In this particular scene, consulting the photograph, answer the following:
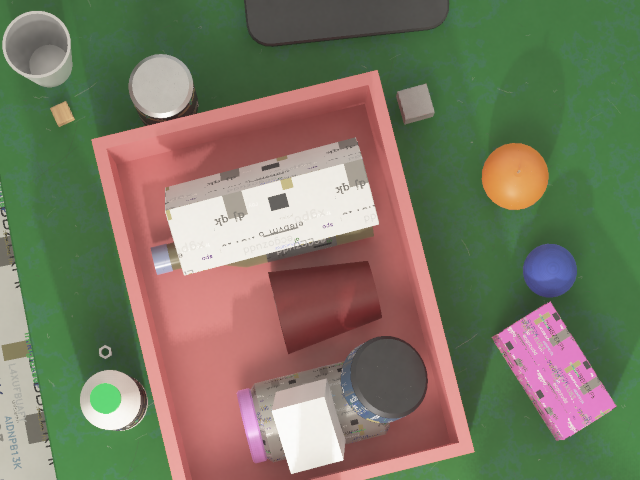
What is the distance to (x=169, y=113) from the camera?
2.133 m

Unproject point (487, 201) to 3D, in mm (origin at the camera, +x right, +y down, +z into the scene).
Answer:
(180, -41, 2250)

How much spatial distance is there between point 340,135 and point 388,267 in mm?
151

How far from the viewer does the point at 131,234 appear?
7.240ft

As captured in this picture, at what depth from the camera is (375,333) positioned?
2.231 metres

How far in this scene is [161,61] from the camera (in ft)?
7.013

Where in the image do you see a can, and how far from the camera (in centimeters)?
(162,89), 213.5 centimeters

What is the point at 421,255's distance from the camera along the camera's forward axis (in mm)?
2122

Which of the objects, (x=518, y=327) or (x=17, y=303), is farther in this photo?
(x=17, y=303)

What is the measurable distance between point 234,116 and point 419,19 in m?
0.256

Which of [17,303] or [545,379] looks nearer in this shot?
[545,379]

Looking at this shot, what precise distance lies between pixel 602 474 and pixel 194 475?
1.417 feet

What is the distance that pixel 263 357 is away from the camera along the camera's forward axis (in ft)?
7.307

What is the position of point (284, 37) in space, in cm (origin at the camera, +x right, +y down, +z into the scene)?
(-3.8, -21.8, 225.5)

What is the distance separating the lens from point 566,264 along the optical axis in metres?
2.191

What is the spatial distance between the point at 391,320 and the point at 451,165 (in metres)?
0.179

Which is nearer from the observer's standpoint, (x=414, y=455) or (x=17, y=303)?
(x=414, y=455)

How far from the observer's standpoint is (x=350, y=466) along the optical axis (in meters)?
2.216

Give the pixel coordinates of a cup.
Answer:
(323, 302)
